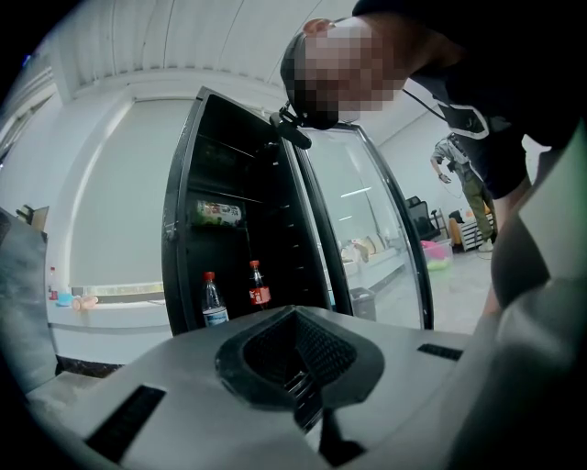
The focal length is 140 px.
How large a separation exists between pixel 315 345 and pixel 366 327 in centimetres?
3.5

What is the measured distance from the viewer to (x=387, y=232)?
1.858 feet

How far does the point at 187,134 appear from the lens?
207mm

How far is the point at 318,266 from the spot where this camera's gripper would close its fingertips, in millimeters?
324

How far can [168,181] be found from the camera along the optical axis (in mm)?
172

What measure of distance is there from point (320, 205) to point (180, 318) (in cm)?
46.2

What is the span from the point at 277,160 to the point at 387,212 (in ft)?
1.863

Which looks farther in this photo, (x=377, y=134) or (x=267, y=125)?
(x=377, y=134)

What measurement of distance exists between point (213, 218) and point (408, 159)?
4.345 m

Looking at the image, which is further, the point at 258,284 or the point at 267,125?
the point at 267,125

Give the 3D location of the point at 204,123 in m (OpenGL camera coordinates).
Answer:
(-0.352, 0.446, -0.404)

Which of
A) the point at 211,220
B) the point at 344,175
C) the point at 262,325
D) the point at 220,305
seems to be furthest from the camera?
the point at 344,175

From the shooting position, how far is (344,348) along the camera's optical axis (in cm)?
5.8

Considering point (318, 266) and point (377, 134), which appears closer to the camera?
point (318, 266)

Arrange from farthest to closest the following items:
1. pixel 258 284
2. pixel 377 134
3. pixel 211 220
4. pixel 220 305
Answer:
pixel 377 134 → pixel 211 220 → pixel 258 284 → pixel 220 305

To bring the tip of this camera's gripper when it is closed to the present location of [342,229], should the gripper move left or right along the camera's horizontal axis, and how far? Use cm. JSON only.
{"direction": "right", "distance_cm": 18.1}

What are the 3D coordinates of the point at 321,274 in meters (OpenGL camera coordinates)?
(0.090, -0.123, -0.416)

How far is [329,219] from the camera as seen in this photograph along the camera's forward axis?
45.8cm

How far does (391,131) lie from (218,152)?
4.808 metres

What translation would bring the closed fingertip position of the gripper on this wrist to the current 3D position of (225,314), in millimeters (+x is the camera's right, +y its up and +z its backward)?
(-188, -159, -209)

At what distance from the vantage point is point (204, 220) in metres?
0.451

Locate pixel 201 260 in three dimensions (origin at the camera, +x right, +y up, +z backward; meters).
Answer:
(-0.331, -0.091, -0.446)

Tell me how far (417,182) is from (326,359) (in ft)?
13.460

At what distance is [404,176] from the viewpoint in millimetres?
2854

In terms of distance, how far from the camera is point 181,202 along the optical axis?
0.610 feet

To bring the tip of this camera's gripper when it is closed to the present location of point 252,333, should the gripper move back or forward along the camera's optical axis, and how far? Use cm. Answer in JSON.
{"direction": "back", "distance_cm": 4.2}

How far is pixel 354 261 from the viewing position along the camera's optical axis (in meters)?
0.494
